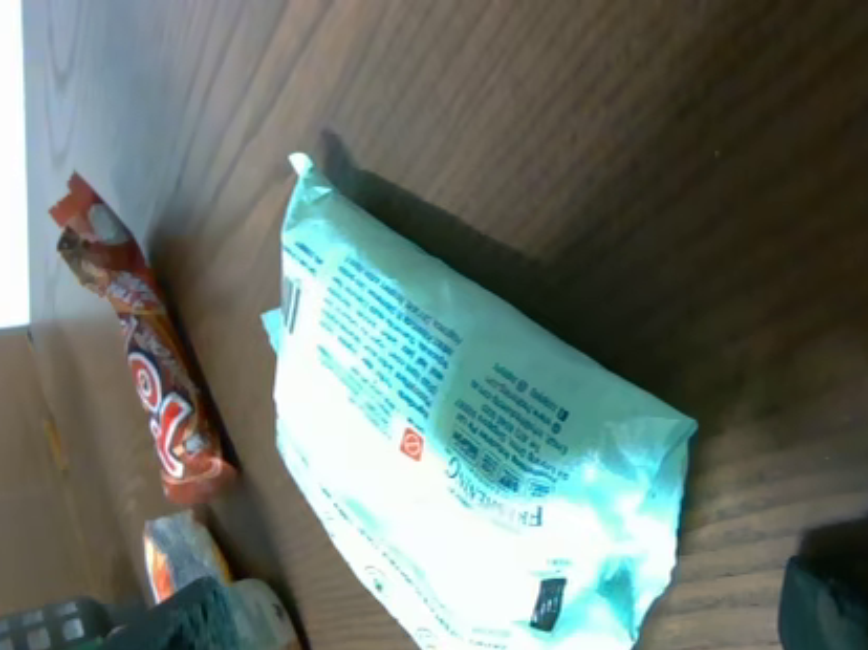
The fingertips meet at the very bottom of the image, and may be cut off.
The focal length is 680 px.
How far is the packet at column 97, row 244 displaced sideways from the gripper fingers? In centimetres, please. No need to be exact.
19 centimetres left
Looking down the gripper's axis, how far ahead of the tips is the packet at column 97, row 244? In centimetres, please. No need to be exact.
approx. 24 centimetres
